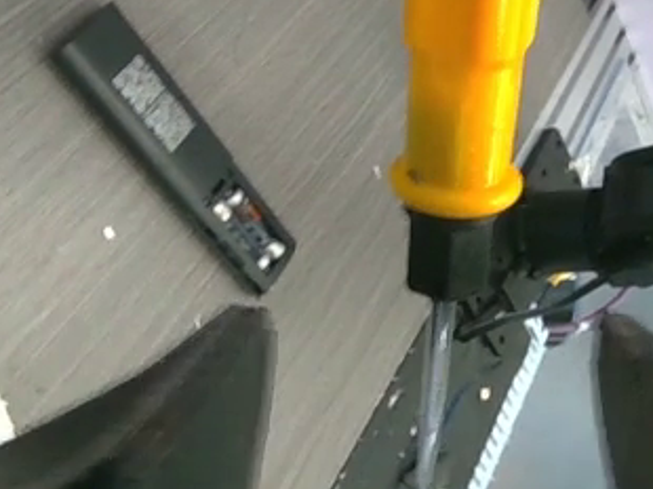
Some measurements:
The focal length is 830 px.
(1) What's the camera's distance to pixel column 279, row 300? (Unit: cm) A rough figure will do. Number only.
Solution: 44
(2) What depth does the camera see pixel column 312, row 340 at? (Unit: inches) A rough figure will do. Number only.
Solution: 18
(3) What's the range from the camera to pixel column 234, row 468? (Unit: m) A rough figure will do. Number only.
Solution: 0.13
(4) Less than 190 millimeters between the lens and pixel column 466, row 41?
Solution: Yes
